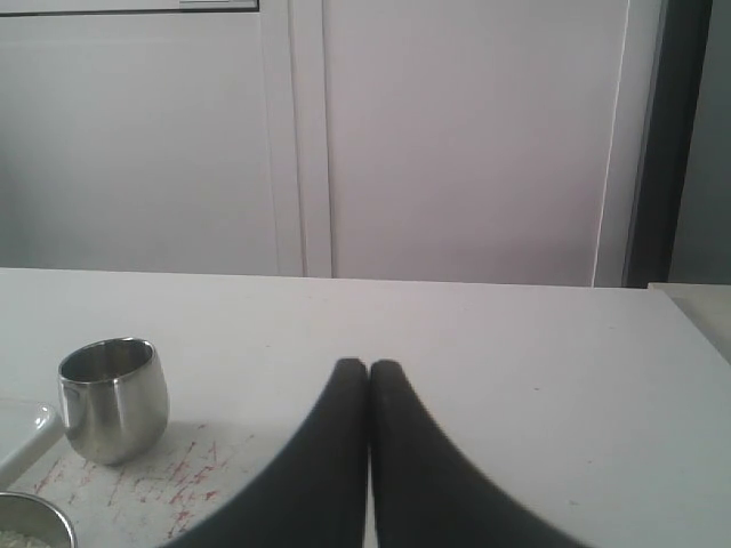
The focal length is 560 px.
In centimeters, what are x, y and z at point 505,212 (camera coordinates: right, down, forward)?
(28.8, -7.5, 115.1)

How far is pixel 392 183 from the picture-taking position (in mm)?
1152

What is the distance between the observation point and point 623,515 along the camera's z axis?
1.309ft

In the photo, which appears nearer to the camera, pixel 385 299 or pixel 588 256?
pixel 385 299

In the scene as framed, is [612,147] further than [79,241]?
No

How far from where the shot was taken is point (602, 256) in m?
1.158

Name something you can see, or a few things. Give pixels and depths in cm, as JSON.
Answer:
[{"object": "small steel cup", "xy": [112, 397], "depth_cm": 40.3}, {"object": "steel bowl", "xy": [57, 529], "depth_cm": 30.0}]

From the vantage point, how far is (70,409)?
40.6cm

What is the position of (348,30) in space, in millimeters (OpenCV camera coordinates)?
(-29, -415, 1067)

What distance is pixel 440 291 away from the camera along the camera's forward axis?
30.37 inches

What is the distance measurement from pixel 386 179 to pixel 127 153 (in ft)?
1.833

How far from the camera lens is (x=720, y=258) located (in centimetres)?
103.1

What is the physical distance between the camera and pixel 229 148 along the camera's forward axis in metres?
1.175

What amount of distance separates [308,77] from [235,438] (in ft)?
2.645

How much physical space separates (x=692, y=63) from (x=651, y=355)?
2.111 ft

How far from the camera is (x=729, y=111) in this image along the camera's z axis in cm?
94.6

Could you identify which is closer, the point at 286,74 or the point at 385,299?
the point at 385,299

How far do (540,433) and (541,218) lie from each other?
2.397 ft
